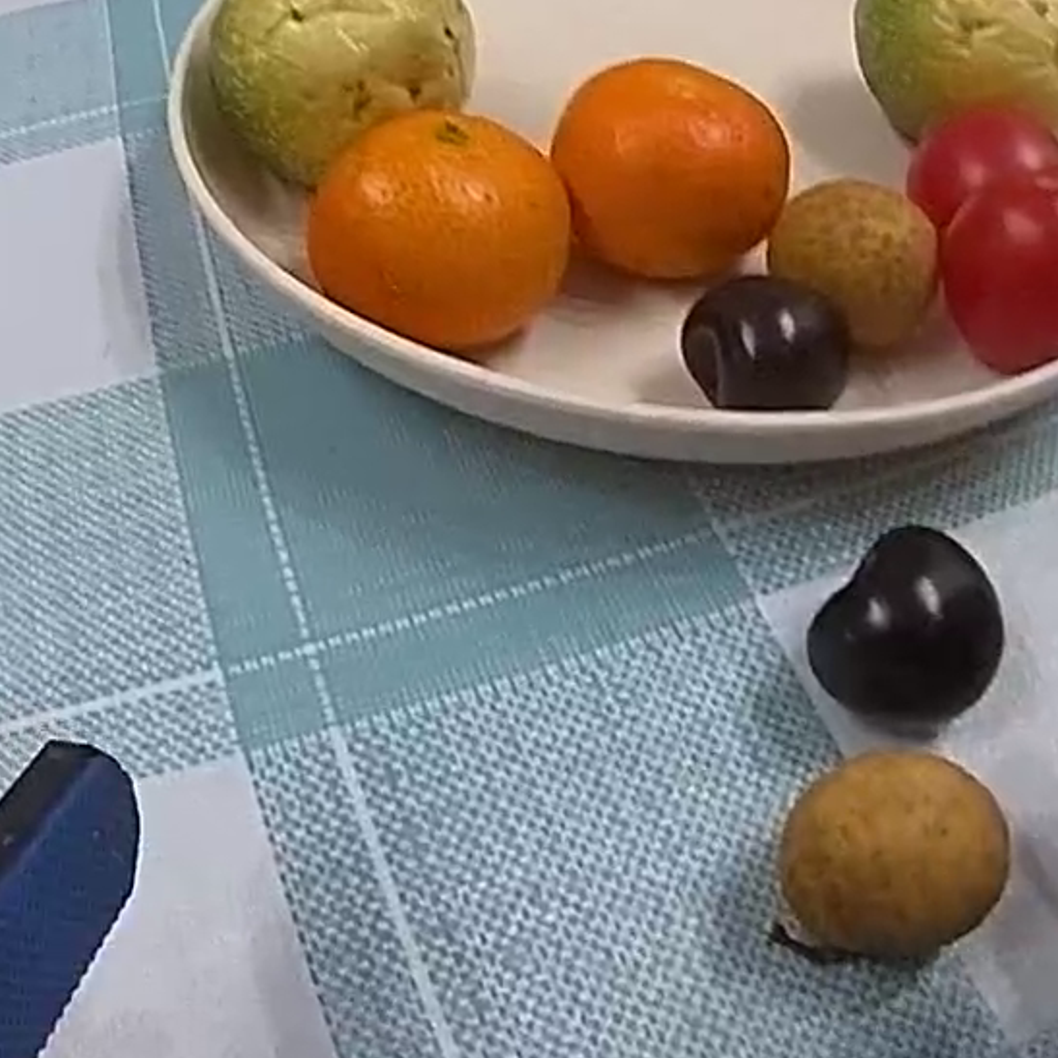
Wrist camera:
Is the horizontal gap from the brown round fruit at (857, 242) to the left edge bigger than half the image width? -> yes
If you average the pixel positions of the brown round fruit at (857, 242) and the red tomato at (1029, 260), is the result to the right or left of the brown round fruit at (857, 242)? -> right
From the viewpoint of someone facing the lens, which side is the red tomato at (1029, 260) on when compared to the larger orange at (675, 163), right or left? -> left
